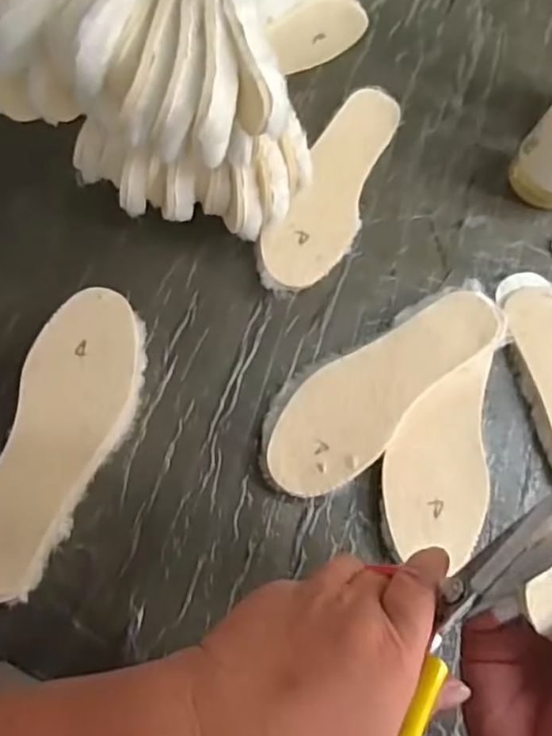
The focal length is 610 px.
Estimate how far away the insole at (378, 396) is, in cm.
56.3
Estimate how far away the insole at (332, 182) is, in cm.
64.7
